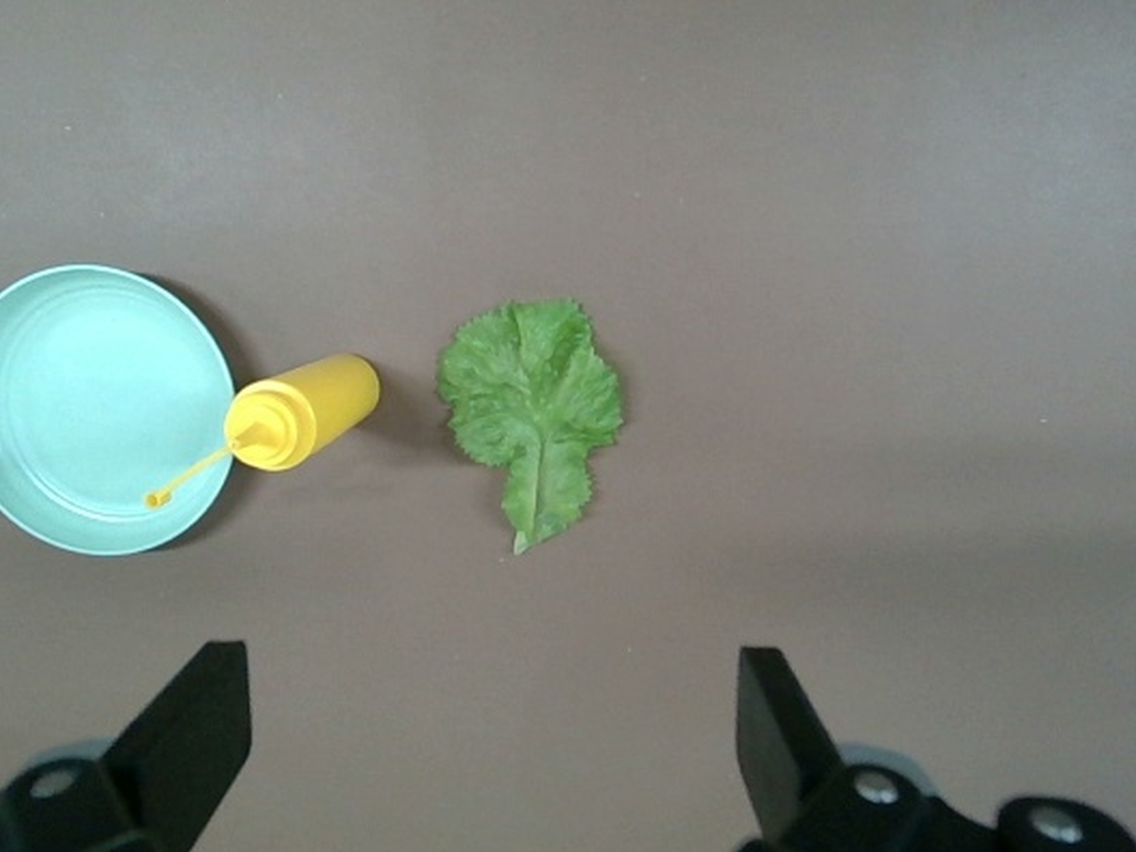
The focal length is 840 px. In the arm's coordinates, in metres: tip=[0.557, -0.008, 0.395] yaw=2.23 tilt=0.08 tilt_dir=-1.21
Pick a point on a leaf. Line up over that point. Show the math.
Leaf: pixel (523, 381)
Going straight down, the gripper lands at: (576, 399)
Error right in the image ≈ -0.034 m
Error up in the image ≈ 0.011 m
Image right, in the arm's axes = (cos(yaw), sin(yaw)) = (cos(2.23), sin(2.23)) = (-0.612, 0.790)
Image up, in the arm's axes = (-sin(yaw), cos(yaw)) = (-0.790, -0.612)
Move = error right × image right + error up × image up = -0.034 × (-0.612, 0.790) + 0.011 × (-0.790, -0.612) = (0.012, -0.034) m
New position = tip + move = (0.557, -0.008) + (0.012, -0.034) = (0.569, -0.042) m
Length of the move = √(0.012² + (-0.034)²) = 0.036 m
Already lined up (within 0.02 m)? 0.036 ≥ 0.02, so no
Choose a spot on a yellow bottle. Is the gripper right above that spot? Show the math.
Yellow bottle: pixel (289, 414)
Going straight down, the gripper lands at: (576, 399)
Error right in the image ≈ -0.140 m
Error up in the image ≈ 0.010 m
Image right, in the arm's axes = (cos(yaw), sin(yaw)) = (cos(2.23), sin(2.23)) = (-0.612, 0.790)
Image up, in the arm's axes = (-sin(yaw), cos(yaw)) = (-0.790, -0.612)
Move = error right × image right + error up × image up = -0.140 × (-0.612, 0.790) + 0.010 × (-0.790, -0.612) = (0.078, -0.117) m
New position = tip + move = (0.557, -0.008) + (0.078, -0.117) = (0.635, -0.125) m
Length of the move = √(0.078² + (-0.117)²) = 0.141 m
Lined up (within 0.02 m)? 0.141 ≥ 0.02, so no
